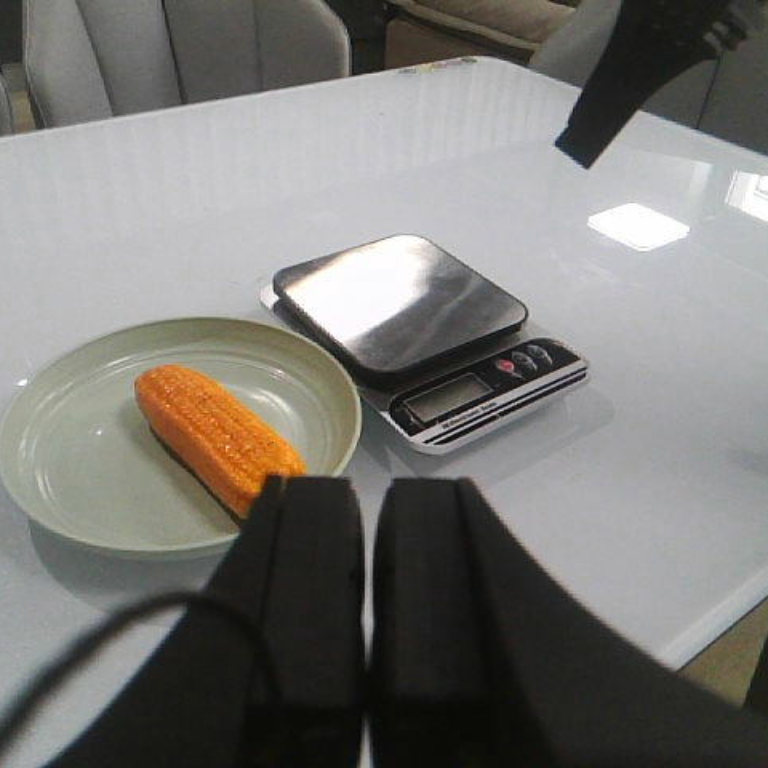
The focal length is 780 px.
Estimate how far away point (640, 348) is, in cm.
56.7
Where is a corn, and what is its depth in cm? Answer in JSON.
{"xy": [212, 432], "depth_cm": 41.0}
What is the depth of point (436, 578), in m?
0.091
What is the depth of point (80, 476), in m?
0.427
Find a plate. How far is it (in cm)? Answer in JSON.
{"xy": [84, 464], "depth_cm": 43.4}
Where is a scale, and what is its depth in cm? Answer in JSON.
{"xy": [439, 352], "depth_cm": 48.7}
